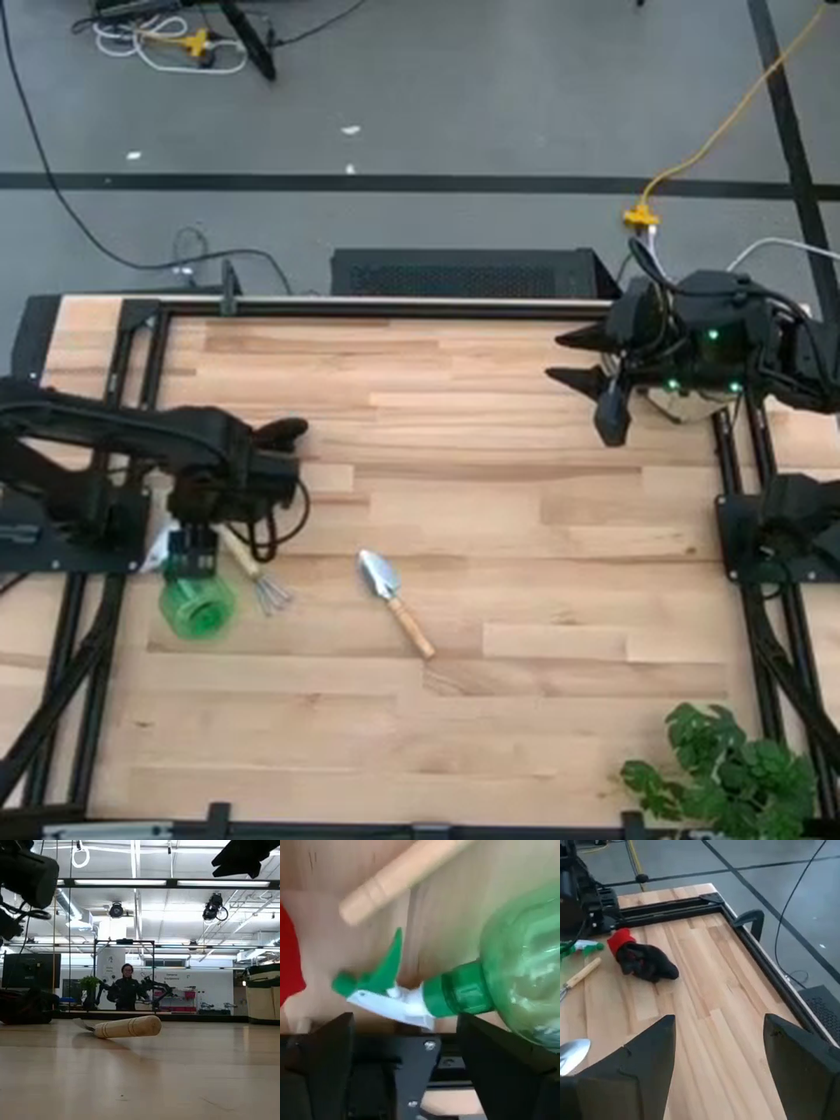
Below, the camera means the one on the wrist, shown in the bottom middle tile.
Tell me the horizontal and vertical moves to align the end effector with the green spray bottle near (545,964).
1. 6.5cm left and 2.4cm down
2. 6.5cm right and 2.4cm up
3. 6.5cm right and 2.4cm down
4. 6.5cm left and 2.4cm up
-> 2. 6.5cm right and 2.4cm up
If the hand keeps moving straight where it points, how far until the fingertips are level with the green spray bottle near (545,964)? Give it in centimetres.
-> 1.6cm
